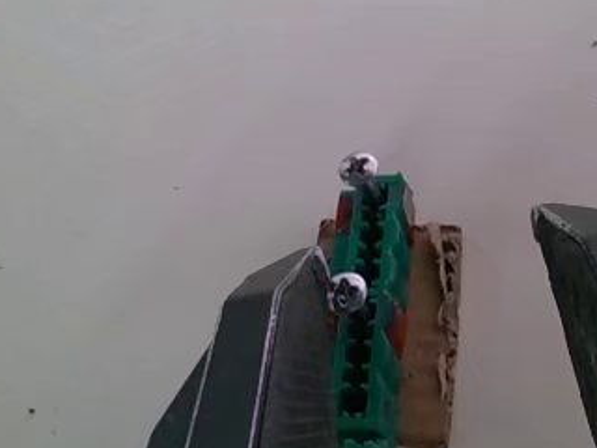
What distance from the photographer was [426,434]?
10.7 centimetres

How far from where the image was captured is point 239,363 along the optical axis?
0.072 m

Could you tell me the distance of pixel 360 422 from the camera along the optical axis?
0.321ft

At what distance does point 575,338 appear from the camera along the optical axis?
0.085m

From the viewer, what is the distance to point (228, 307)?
0.080 metres

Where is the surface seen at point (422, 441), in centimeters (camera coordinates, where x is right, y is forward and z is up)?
(1.8, 10.6, -3.2)

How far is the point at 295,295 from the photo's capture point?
0.087m

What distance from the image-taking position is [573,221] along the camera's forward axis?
0.274 ft

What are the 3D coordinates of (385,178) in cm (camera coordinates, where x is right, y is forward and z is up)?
(1.4, 11.3, 0.7)

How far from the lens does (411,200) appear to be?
0.121 m

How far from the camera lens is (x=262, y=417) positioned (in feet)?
0.219
